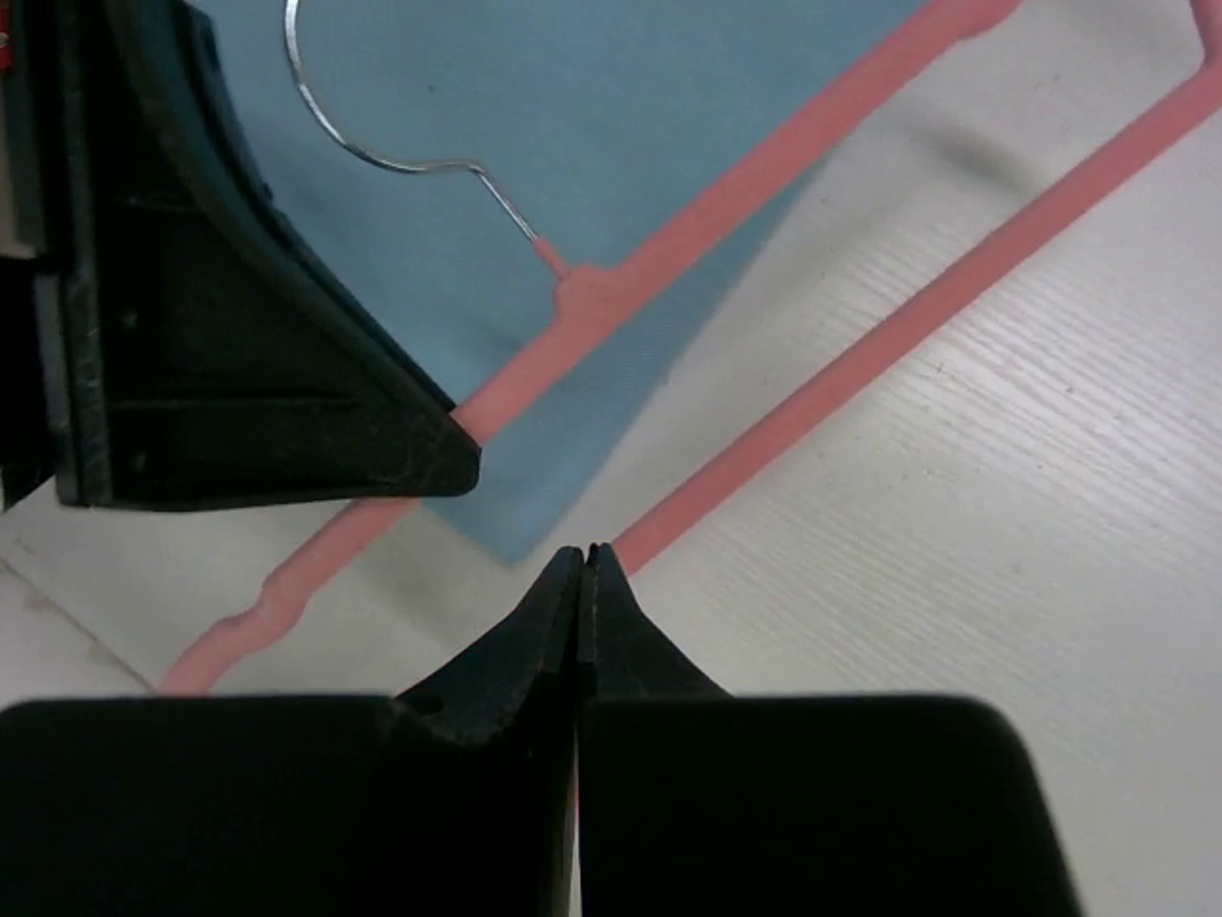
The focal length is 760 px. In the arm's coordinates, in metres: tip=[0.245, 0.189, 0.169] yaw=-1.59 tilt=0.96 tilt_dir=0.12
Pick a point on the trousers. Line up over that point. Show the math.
Trousers: pixel (631, 115)
Going straight down, the gripper lands at: (678, 541)
Offset right in the picture ~ -0.013 m
Offset up in the picture ~ 0.162 m
Picture right, in the arm's axes = (cos(yaw), sin(yaw)) = (cos(-1.59), sin(-1.59)) = (-0.019, -1.000)
Picture up, in the arm's axes = (-sin(yaw), cos(yaw)) = (1.000, -0.019)
Move = offset right * picture right + offset up * picture up = -0.013 * (-0.019, -1.000) + 0.162 * (1.000, -0.019) = (0.162, 0.010) m
New position = tip + move = (0.245, 0.189) + (0.162, 0.010) = (0.407, 0.199) m
Length of the move = sqrt(0.162**2 + 0.010**2) = 0.162 m
Lined up before moving (within 0.02 m)? 0.162 >= 0.02, so no
